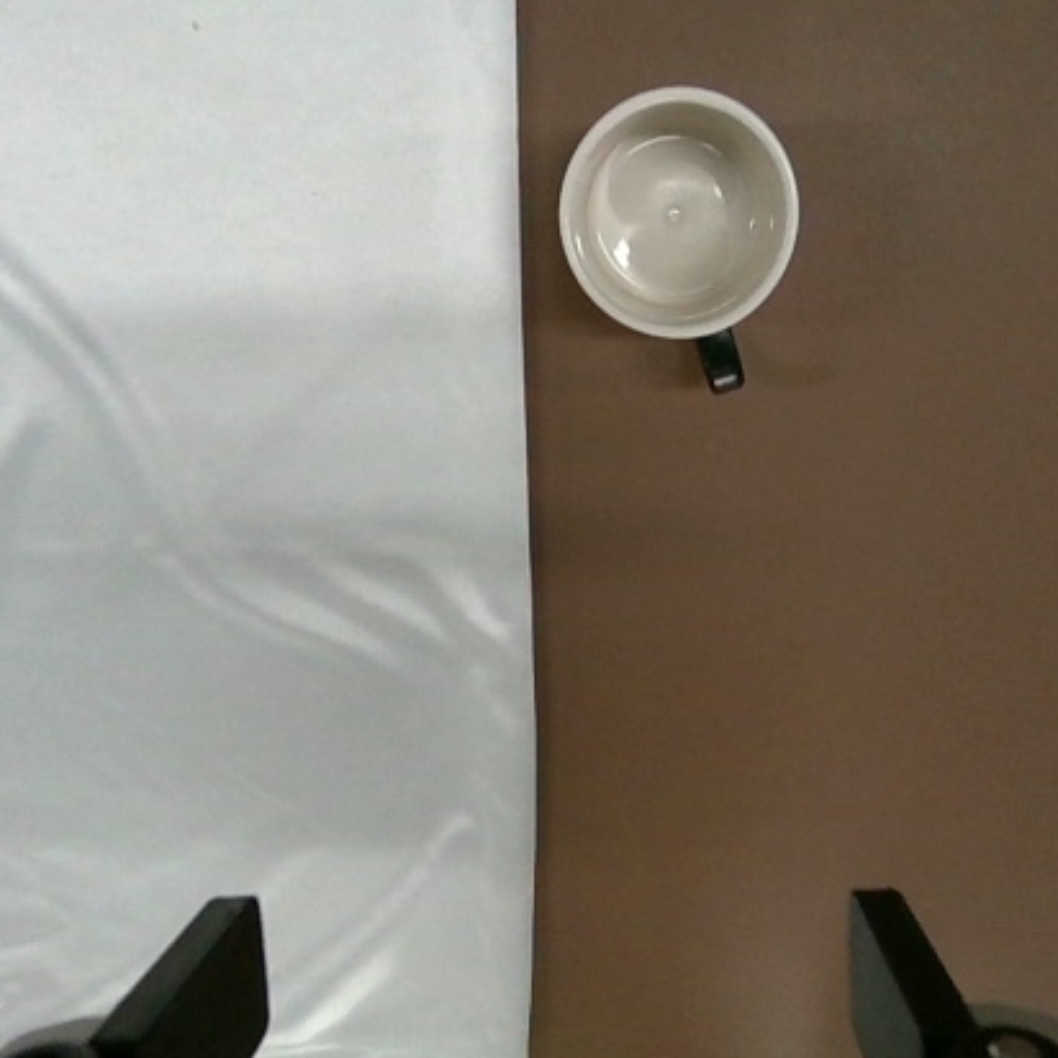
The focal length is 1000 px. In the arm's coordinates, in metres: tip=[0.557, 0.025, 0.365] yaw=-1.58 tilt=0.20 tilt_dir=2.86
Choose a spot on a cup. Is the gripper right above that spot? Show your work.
Cup: pixel (679, 183)
Where the gripper would land: (634, 451)
Gap right in the image ≈ 0.021 m
Gap up in the image ≈ 0.128 m
Image right, in the arm's axes = (cos(yaw), sin(yaw)) = (cos(-1.58), sin(-1.58)) = (-0.009, -1.000)
Image up, in the arm's axes = (-sin(yaw), cos(yaw)) = (1.000, -0.009)
Move = gap right × image right + gap up × image up = 0.021 × (-0.009, -1.000) + 0.128 × (1.000, -0.009) = (0.128, -0.022) m
Target = tip + move = (0.557, 0.025) + (0.128, -0.022) = (0.685, 0.003) m
Distance to move = √(0.128² + (-0.022)²) = 0.130 m
Lined up (within 0.02 m)? 0.130 ≥ 0.02, so no
